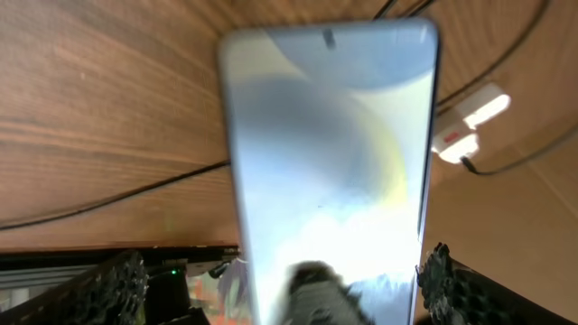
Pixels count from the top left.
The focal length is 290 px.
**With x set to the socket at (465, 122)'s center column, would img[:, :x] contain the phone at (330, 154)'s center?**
yes

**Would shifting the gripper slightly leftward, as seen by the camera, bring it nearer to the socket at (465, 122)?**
no

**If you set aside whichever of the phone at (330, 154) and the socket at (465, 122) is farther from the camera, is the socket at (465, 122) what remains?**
no

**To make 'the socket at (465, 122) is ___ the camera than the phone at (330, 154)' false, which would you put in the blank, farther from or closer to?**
closer to

